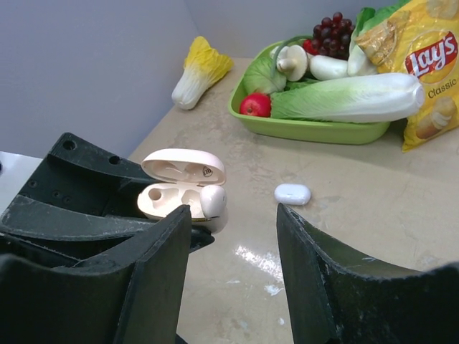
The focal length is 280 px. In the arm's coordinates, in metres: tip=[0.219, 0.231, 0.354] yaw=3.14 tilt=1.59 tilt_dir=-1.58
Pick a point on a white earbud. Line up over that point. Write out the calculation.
White earbud: pixel (212, 196)
Going straight down, the gripper lands at: (323, 337)
Error right in the image: about -0.009 m
Error up in the image: about 0.007 m
Image right, in the arm's axes = (cos(yaw), sin(yaw)) = (cos(3.14), sin(3.14)) = (-1.000, 0.002)
Image up, in the arm's axes = (-sin(yaw), cos(yaw)) = (-0.002, -1.000)
Move = error right * image right + error up * image up = -0.009 * (-1.000, 0.002) + 0.007 * (-0.002, -1.000) = (0.009, -0.007) m
Goal = tip + move = (0.219, 0.231) + (0.009, -0.007) = (0.228, 0.224) m
Length of the move = sqrt(0.009^2 + (-0.007)^2) = 0.011 m
Lined up before moving (within 0.02 m)? 0.011 < 0.02, so yes
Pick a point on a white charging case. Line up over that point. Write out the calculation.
White charging case: pixel (185, 170)
Going straight down, the gripper lands at: (323, 337)
Error right in the image: about -0.026 m
Error up in the image: about 0.028 m
Image right, in the arm's axes = (cos(yaw), sin(yaw)) = (cos(3.14), sin(3.14)) = (-1.000, 0.002)
Image up, in the arm's axes = (-sin(yaw), cos(yaw)) = (-0.002, -1.000)
Move = error right * image right + error up * image up = -0.026 * (-1.000, 0.002) + 0.028 * (-0.002, -1.000) = (0.026, -0.028) m
Goal = tip + move = (0.219, 0.231) + (0.026, -0.028) = (0.245, 0.203) m
Length of the move = sqrt(0.026^2 + (-0.028)^2) = 0.038 m
Lined up before moving (within 0.02 m)? 0.038 >= 0.02, so no
